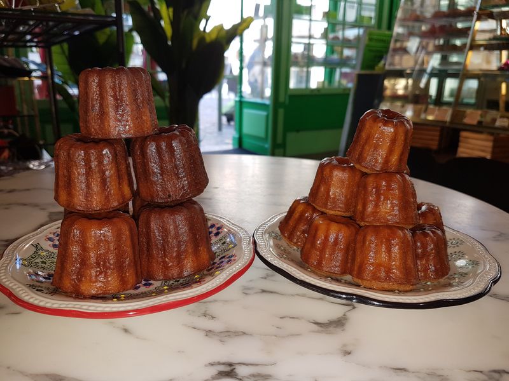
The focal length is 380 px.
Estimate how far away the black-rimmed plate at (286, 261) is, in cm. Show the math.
Opposite edges: (255, 254), (501, 273)
Actual size ≈ 21.7 cm
Size in the image = sqrt((501 - 255)^2 + (273 - 254)^2) = 247 px
Distance = focal length * actual size / size in the image = 380 * 21.7 / 247 = 33.4 cm
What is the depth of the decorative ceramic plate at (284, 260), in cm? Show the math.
Opposite edges: (256, 252), (501, 275)
Actual size ≈ 21.7 cm
Size in the image = sqrt((501 - 256)^2 + (275 - 252)^2) = 246 px
Distance = focal length * actual size / size in the image = 380 * 21.7 / 246 = 33.5 cm
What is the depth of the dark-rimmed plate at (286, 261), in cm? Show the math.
Opposite edges: (255, 250), (501, 274)
Actual size ≈ 21.9 cm
Size in the image = sqrt((501 - 255)^2 + (274 - 250)^2) = 247 px
Distance = focal length * actual size / size in the image = 380 * 21.9 / 247 = 33.7 cm
